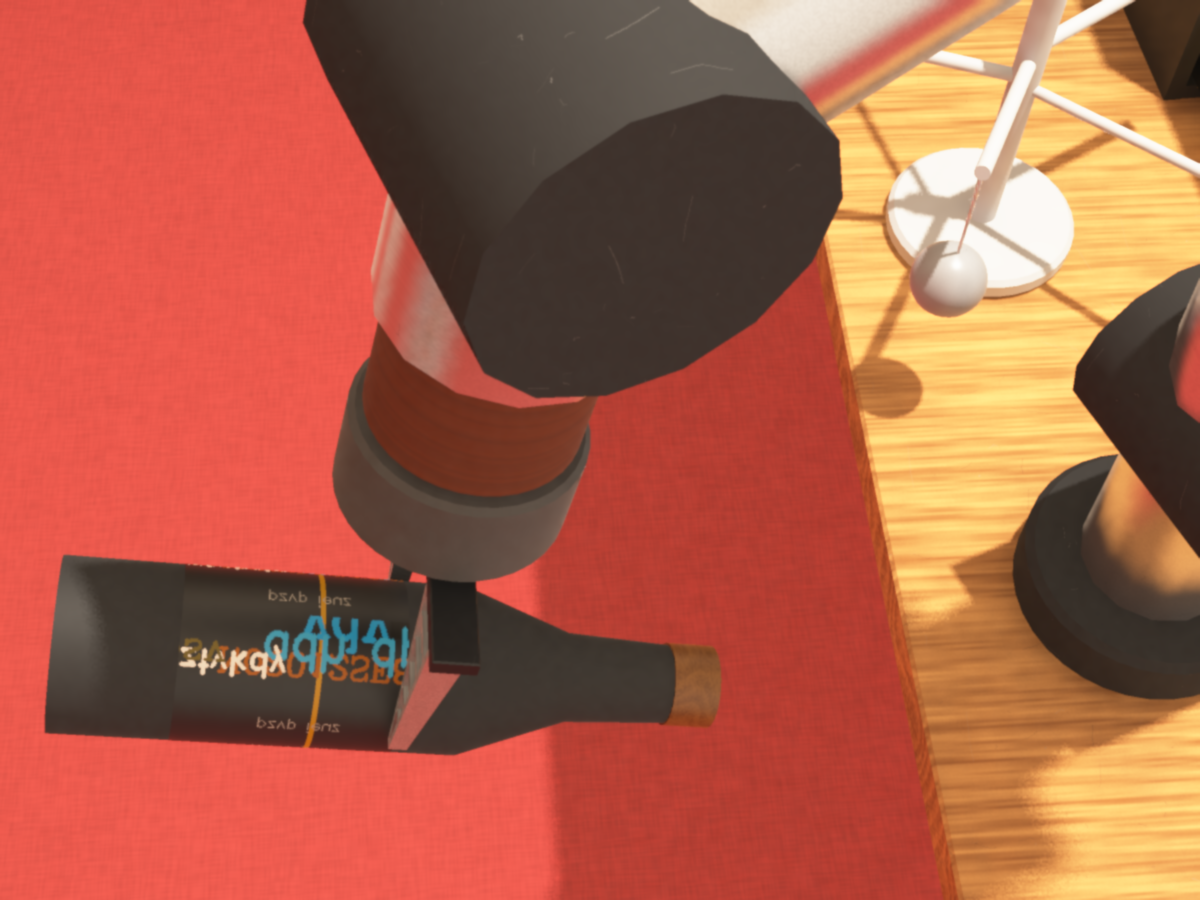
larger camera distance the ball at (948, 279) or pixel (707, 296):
The ball at (948, 279)
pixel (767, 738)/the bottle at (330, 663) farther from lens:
Pixel (767, 738)
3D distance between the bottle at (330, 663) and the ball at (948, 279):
0.43 metres
